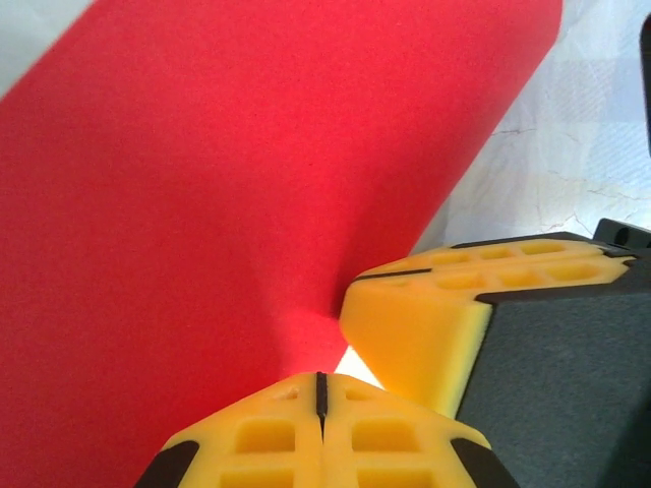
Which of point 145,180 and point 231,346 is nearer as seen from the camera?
point 145,180

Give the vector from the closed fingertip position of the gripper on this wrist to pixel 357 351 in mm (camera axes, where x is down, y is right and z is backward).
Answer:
(-8, 9, -11)

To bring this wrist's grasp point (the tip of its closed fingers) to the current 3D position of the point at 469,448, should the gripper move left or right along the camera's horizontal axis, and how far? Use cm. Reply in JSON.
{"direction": "right", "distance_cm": 2.2}

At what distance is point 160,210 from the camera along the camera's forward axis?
0.246ft

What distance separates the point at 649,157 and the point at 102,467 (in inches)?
13.00

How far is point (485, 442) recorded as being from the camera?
6.2 centimetres

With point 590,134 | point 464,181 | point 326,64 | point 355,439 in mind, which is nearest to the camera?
point 355,439

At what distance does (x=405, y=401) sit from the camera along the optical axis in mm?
75

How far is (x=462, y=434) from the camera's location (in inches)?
2.48

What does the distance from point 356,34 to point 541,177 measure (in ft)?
0.385

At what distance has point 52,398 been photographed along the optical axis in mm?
72

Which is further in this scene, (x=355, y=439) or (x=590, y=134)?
(x=590, y=134)

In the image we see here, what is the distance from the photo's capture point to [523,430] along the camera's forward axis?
0.081m

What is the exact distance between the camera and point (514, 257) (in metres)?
0.103

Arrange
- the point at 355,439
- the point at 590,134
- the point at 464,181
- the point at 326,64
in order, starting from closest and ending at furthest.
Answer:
the point at 355,439 < the point at 326,64 < the point at 464,181 < the point at 590,134

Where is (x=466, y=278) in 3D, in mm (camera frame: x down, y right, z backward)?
(8, 35, -96)

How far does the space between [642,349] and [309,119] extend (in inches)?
3.15

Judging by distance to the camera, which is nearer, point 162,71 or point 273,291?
point 162,71

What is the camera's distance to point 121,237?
72mm

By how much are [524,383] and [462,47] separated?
3.69 inches

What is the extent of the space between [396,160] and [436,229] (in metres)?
0.032

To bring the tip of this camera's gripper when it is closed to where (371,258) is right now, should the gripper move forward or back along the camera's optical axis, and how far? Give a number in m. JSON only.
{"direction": "forward", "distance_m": 0.022}

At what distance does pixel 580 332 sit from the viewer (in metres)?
0.074

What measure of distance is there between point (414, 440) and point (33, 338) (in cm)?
6.7

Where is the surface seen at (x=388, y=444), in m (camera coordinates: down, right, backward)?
(0.036, 0.012, -0.071)

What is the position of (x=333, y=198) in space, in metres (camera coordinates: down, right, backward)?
(-0.012, 0.003, -0.101)

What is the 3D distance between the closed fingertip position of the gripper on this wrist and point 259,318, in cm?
2.3
